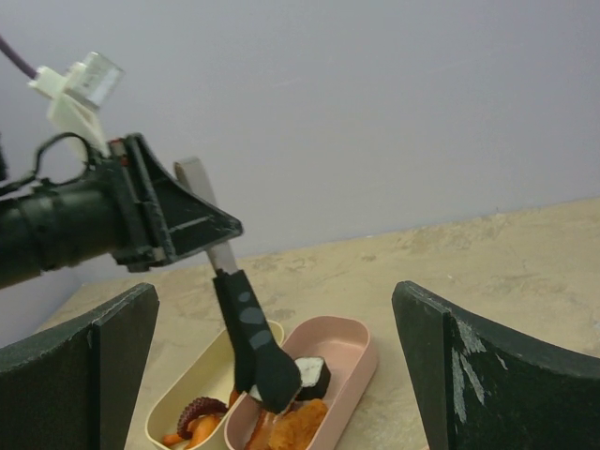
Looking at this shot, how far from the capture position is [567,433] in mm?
64

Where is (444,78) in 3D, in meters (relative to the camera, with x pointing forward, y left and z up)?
(0.567, -0.197, 0.201)

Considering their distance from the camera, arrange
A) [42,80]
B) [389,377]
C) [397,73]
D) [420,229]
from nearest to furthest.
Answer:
1. [42,80]
2. [389,377]
3. [397,73]
4. [420,229]

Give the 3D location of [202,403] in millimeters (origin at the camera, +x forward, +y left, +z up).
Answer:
(435, 107, -195)

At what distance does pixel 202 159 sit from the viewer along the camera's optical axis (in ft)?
2.351

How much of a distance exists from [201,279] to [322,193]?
28.8 cm

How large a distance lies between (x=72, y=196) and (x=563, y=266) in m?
0.527

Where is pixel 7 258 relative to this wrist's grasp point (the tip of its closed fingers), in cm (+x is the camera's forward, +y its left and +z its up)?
(9.3, 17.2, 0.8)

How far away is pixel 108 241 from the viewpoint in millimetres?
280

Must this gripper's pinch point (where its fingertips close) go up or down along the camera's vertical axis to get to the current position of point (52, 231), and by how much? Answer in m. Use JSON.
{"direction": "up", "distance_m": 0.024}

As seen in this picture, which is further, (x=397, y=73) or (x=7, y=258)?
(x=397, y=73)

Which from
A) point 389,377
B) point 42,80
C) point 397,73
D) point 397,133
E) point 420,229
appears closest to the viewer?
point 42,80

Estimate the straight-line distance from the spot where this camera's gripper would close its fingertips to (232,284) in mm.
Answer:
209

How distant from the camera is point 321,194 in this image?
2.284 feet

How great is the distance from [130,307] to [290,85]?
555mm

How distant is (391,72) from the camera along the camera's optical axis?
57.9 centimetres

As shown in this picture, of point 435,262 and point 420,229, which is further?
point 420,229

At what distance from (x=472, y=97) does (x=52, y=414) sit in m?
0.610

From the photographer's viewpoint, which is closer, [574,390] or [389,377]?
[574,390]

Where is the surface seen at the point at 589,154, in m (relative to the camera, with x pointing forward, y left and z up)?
(0.572, -0.395, 0.097)

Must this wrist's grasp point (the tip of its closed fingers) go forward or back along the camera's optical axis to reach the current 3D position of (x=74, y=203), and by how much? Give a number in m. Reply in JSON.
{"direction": "forward", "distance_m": 0.118}

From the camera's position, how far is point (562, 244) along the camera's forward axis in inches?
20.89

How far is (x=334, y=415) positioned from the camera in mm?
378

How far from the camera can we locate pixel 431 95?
0.581m

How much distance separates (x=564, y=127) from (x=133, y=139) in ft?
1.819

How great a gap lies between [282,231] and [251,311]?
15.76 inches

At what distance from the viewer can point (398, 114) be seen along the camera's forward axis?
60.4cm
